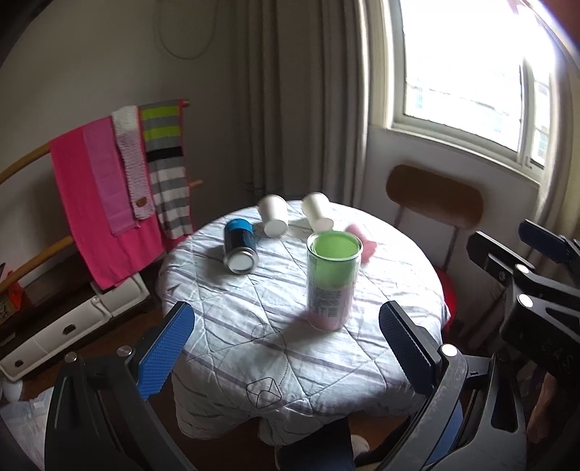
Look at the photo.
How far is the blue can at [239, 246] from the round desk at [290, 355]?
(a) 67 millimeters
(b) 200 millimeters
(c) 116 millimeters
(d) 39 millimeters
b
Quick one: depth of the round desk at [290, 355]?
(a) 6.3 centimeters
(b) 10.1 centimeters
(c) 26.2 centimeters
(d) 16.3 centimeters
c
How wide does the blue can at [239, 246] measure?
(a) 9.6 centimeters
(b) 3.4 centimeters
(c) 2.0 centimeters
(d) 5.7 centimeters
d
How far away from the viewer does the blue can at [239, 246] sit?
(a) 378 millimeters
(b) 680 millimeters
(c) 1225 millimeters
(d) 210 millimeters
a
